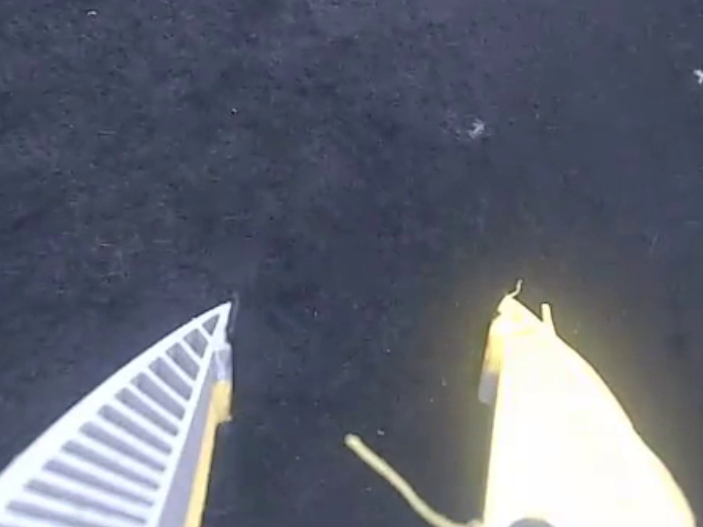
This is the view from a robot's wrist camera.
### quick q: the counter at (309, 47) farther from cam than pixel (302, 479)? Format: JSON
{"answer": true}

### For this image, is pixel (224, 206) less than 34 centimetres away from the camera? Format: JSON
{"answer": true}

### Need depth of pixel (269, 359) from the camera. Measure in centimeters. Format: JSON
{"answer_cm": 17.6}

